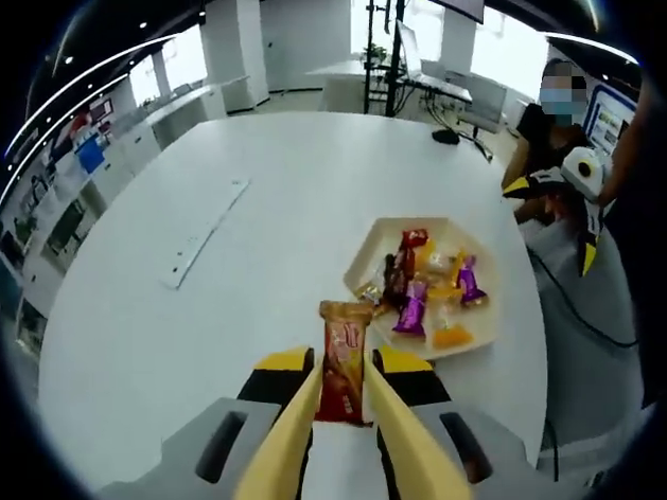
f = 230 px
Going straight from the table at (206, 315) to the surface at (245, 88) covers 410cm.
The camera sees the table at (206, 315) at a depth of 26cm.
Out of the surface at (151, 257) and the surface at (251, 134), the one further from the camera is the surface at (251, 134).
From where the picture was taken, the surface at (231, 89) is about 287cm away.
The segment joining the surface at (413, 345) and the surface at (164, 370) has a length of 33cm.
